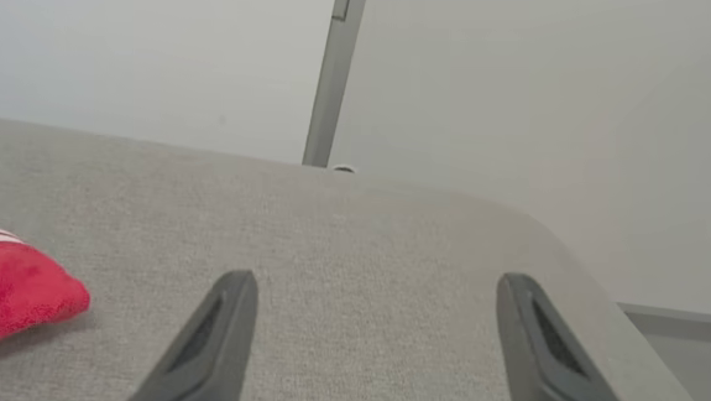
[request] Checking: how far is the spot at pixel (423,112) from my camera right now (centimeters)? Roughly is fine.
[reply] around 73 cm
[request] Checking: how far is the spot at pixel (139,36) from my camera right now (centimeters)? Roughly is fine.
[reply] around 63 cm
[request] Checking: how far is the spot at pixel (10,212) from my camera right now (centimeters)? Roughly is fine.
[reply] around 34 cm
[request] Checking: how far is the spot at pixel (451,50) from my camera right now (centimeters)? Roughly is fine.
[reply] around 69 cm
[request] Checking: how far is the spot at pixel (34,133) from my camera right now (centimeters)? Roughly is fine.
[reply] around 44 cm
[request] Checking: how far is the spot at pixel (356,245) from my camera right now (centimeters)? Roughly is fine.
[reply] around 41 cm
